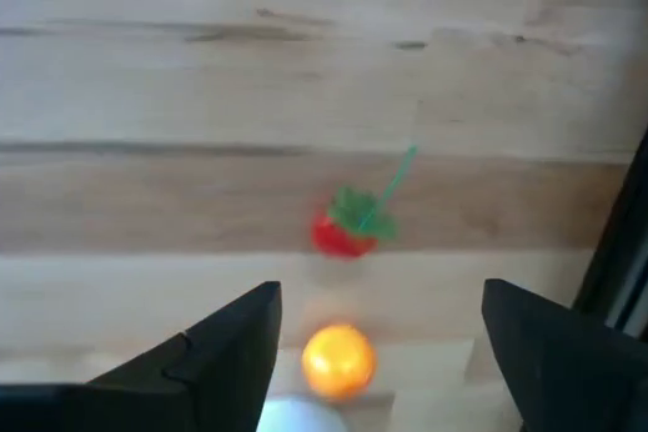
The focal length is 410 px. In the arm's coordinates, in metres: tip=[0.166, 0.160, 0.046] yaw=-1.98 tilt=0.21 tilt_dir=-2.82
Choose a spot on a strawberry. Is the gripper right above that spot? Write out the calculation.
Strawberry: pixel (352, 225)
Going straight down, the gripper lands at: (355, 193)
Error right in the picture ≈ -0.002 m
Error up in the picture ≈ -0.014 m
Picture right, in the arm's axes = (cos(yaw), sin(yaw)) = (cos(-1.98), sin(-1.98)) = (-0.398, -0.917)
Picture up, in the arm's axes = (-sin(yaw), cos(yaw)) = (0.917, -0.398)
Move = error right × picture right + error up × picture up = -0.002 × (-0.398, -0.917) + (-0.014) × (0.917, -0.398) = (-0.012, 0.007) m
Goal = tip + move = (0.166, 0.160) + (-0.012, 0.007) = (0.154, 0.167) m
Length of the move = √((-0.012)² + 0.007²) = 0.014 m
Lined up (within 0.02 m)? 0.014 < 0.02, so yes
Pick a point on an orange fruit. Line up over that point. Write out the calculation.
Orange fruit: pixel (338, 356)
Going straight down, the gripper lands at: (355, 193)
Error right in the picture ≈ -0.011 m
Error up in the picture ≈ -0.063 m
Picture right, in the arm's axes = (cos(yaw), sin(yaw)) = (cos(-1.98), sin(-1.98)) = (-0.398, -0.917)
Picture up, in the arm's axes = (-sin(yaw), cos(yaw)) = (0.917, -0.398)
Move = error right × picture right + error up × picture up = -0.011 × (-0.398, -0.917) + (-0.063) × (0.917, -0.398) = (-0.053, 0.035) m
Goal = tip + move = (0.166, 0.160) + (-0.053, 0.035) = (0.113, 0.195) m
Length of the move = √((-0.053)² + 0.035²) = 0.064 m
Lined up before moving (within 0.02 m)? 0.064 ≥ 0.02, so no
